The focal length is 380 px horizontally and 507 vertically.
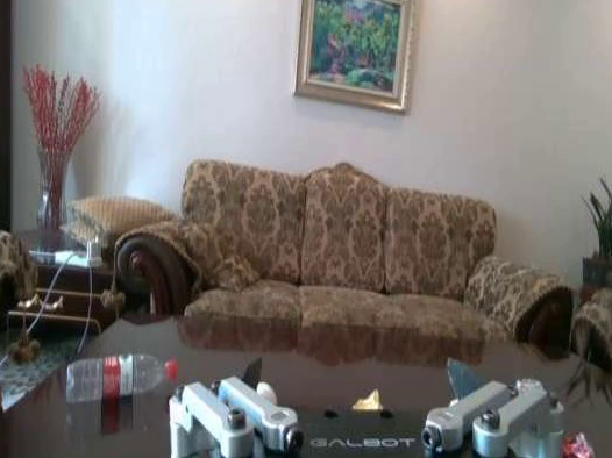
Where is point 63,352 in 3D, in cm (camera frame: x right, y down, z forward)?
(-136.7, 52.7, 220.7)

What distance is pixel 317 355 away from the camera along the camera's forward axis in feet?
3.736

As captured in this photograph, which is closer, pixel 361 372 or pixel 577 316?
pixel 361 372

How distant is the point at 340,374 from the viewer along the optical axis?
3.363ft

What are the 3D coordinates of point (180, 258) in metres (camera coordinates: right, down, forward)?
(-0.577, 0.103, 1.797)

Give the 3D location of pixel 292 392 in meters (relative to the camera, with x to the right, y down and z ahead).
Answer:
(-0.030, 0.296, 0.910)

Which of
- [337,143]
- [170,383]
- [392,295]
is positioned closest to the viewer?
[170,383]

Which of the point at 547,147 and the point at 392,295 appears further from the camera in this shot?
the point at 547,147

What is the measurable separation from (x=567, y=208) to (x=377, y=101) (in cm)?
160.1

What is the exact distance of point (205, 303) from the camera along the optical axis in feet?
5.795

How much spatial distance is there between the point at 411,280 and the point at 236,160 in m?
1.316

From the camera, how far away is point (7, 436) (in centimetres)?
68.6

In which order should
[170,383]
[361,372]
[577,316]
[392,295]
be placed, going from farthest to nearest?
[392,295], [577,316], [361,372], [170,383]

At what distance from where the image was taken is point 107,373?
79.8cm

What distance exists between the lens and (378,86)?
2.657 meters

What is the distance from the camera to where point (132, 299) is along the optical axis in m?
1.788

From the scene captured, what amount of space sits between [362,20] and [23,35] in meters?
2.192

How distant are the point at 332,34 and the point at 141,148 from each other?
1415 mm

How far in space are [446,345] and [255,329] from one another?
688 millimetres

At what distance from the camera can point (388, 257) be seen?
7.819 ft

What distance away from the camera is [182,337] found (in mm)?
1167

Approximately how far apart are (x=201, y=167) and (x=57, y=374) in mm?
1563

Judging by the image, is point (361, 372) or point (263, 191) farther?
point (263, 191)
